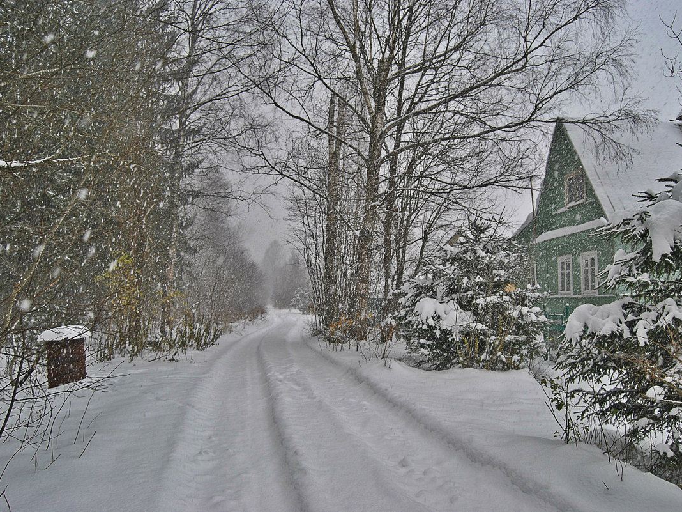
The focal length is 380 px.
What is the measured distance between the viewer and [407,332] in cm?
671

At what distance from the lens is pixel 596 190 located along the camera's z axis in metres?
12.9

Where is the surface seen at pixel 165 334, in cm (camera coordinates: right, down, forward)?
(-411, 184, 904)

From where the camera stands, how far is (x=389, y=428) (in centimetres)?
360

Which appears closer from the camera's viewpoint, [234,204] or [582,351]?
[582,351]

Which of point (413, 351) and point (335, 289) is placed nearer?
point (413, 351)

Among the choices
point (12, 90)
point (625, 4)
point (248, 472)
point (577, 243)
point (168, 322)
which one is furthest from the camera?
point (577, 243)

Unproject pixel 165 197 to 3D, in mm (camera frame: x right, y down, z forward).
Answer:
(-4100, -1355, 9008)

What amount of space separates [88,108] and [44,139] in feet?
10.9

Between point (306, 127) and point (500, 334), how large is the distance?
730 cm

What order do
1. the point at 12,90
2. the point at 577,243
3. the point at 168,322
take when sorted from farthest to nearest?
the point at 577,243, the point at 168,322, the point at 12,90

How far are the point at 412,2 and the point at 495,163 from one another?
4.42m

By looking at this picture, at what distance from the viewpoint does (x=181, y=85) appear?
11.3 meters

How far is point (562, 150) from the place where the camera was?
51.8ft

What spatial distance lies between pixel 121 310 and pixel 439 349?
605 cm

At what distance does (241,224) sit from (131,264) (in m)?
22.0

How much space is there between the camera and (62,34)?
4.19 metres

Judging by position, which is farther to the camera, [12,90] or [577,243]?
[577,243]

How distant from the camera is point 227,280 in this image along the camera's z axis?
760 inches

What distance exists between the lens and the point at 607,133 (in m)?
8.26

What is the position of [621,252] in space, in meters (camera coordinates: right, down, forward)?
(2.29, -0.03, 3.06)

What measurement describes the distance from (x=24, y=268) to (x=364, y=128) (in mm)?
7649

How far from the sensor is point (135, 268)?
8042 mm
